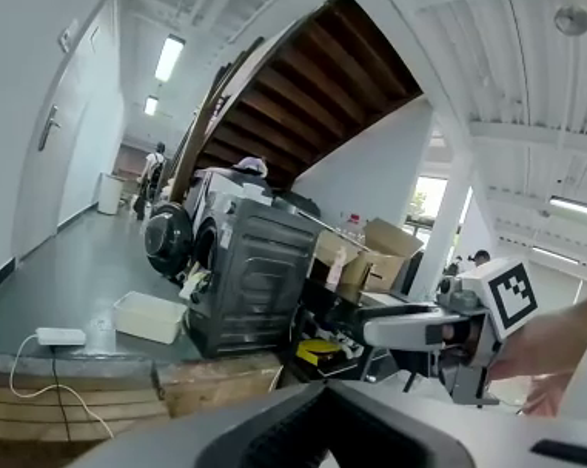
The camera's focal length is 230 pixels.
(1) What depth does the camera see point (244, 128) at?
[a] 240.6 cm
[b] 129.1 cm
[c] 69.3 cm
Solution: [a] 240.6 cm
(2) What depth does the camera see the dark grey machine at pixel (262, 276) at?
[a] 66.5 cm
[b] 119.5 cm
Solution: [b] 119.5 cm
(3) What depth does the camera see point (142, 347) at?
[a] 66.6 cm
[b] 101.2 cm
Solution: [b] 101.2 cm
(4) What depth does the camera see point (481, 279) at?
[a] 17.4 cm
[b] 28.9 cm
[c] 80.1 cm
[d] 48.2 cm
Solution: [a] 17.4 cm
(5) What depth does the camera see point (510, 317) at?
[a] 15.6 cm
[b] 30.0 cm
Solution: [a] 15.6 cm
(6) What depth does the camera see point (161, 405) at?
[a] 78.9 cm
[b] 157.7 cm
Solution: [a] 78.9 cm
